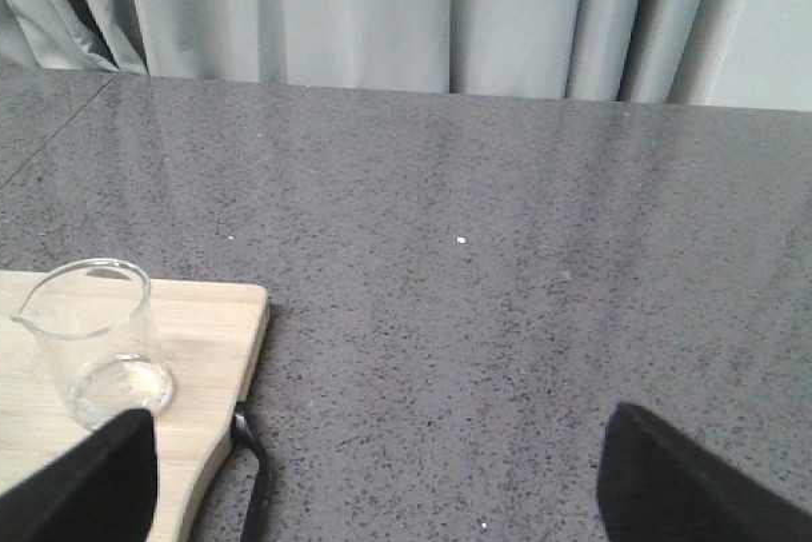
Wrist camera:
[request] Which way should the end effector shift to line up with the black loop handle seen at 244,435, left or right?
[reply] left
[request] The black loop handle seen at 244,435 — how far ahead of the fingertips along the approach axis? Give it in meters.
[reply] 0.149 meters
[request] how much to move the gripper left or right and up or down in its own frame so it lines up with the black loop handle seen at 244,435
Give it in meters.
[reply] left 0.063 meters, then down 0.098 meters
